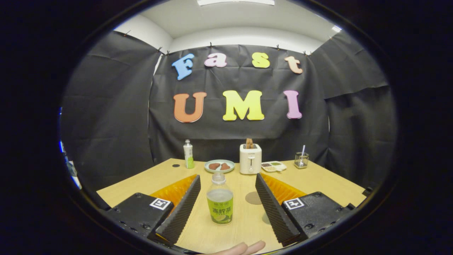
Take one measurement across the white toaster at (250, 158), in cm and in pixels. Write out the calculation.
True size ~ 11.4 cm
Edge pixels: (239, 158), (261, 158)
Size in the image = 261 - 239 = 22 px
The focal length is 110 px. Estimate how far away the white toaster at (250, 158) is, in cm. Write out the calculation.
Distance from the camera = focal length * true size / size in the image = 110 * 11.4 / 22 = 57.0 cm
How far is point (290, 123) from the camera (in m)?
0.86
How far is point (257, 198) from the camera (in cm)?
32.9
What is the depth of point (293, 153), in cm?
85.0
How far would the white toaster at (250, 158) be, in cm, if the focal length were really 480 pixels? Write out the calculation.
Distance from the camera = focal length * true size / size in the image = 480 * 11.4 / 22 = 248.7 cm
